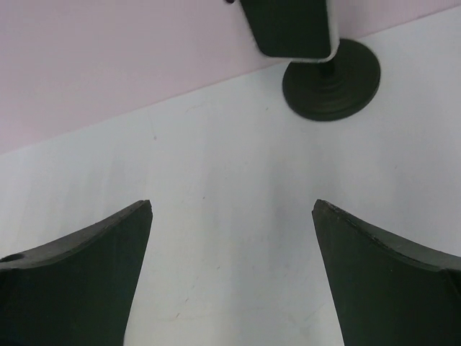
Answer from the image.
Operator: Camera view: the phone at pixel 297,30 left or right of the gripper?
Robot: right
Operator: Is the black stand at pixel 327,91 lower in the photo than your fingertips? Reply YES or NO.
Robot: NO
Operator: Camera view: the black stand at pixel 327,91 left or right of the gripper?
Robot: right
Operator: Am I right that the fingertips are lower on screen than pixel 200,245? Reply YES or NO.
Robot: NO
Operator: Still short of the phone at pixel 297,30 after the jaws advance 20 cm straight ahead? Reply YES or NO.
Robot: NO
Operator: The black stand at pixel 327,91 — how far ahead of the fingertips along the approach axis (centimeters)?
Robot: 20.2 cm
